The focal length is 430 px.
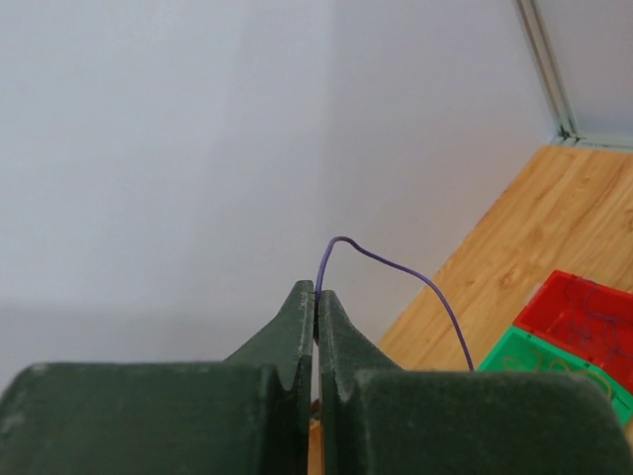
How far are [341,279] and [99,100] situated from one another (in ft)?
1.641

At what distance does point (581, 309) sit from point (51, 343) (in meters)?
0.819

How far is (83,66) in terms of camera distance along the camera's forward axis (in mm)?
537

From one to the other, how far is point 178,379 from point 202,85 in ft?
2.104

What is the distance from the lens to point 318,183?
74.7cm

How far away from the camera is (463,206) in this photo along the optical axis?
93.2cm

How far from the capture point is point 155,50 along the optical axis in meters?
0.573

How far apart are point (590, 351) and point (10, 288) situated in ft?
2.759

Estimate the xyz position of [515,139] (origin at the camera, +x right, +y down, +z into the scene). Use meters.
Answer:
(0.449, -0.222, 0.959)

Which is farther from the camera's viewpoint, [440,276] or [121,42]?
[440,276]

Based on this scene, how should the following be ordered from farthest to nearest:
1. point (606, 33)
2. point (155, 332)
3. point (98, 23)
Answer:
point (606, 33)
point (155, 332)
point (98, 23)

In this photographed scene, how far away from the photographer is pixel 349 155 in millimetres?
762

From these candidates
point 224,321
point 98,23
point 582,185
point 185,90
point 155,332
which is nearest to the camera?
point 98,23

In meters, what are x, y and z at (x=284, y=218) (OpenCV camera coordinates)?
(-0.055, -0.033, 0.732)

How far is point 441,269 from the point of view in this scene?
943 mm

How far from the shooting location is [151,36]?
566 millimetres

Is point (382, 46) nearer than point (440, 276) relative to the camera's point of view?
Yes

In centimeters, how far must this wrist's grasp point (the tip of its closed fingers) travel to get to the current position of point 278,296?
62.7

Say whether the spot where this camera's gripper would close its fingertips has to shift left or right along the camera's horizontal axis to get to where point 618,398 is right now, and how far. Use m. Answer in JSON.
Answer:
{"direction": "right", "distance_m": 0.396}

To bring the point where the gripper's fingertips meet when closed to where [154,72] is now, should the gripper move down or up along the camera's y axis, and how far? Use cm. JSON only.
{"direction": "up", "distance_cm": 24.3}

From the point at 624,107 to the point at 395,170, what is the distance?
50.8cm

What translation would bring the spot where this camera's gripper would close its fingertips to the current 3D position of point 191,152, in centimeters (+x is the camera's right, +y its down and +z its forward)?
(-18.5, -14.4, 48.2)

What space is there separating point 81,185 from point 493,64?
2.595ft

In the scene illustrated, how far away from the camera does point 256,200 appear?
0.700 metres

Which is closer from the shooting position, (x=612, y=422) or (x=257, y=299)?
(x=612, y=422)

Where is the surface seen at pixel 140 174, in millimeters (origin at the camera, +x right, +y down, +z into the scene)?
(-248, -89, 603)

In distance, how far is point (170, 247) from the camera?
2.138 ft
